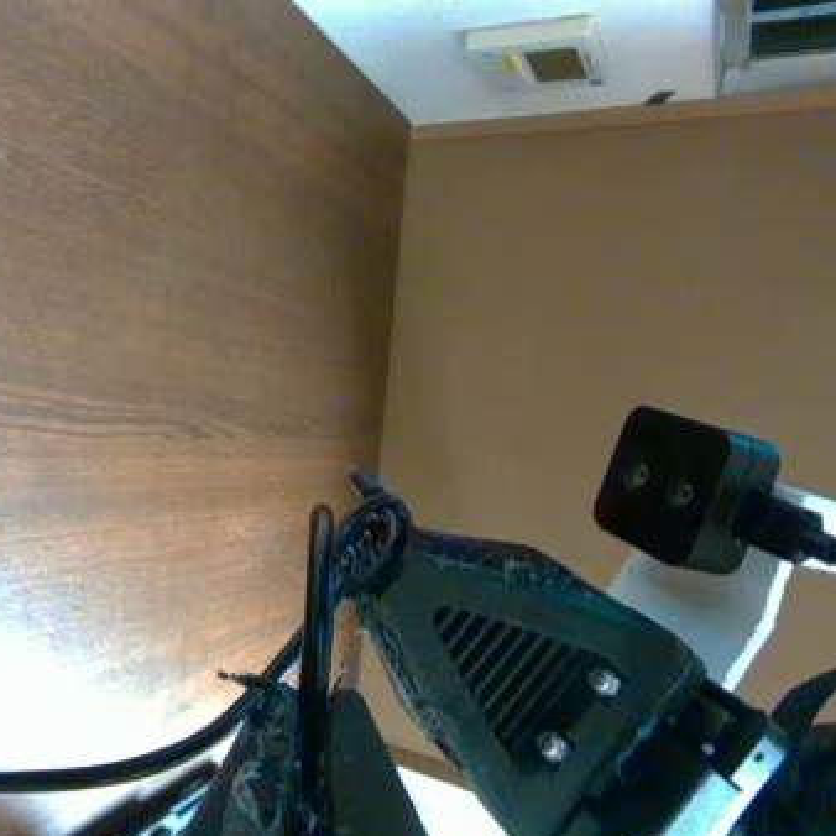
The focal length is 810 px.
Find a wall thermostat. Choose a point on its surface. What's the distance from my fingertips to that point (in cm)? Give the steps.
Where the fingertips would meet: at (317, 731), depth ≈ 9.5 cm
Wall thermostat: at (540, 53), depth ≈ 81.0 cm
Forward = object depth − fingertip depth = 81.0 − 9.5 = 71.5 cm
Right of the fingertips ≈ 21.9 cm
Down from the fingertips ≈ -43.3 cm
Distance = √(forward² + right² + down²) = √(71.5² + 21.9² + (-43.3)²) = 86.4 cm
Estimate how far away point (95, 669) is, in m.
0.609
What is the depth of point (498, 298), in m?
1.005
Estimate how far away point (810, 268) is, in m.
0.848
